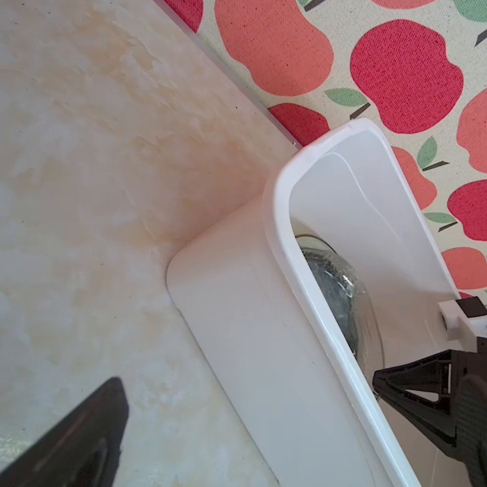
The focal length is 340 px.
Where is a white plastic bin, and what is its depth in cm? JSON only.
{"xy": [336, 443], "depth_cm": 25.9}
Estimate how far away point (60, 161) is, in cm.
28.9
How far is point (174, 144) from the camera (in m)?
0.383
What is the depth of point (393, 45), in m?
0.470
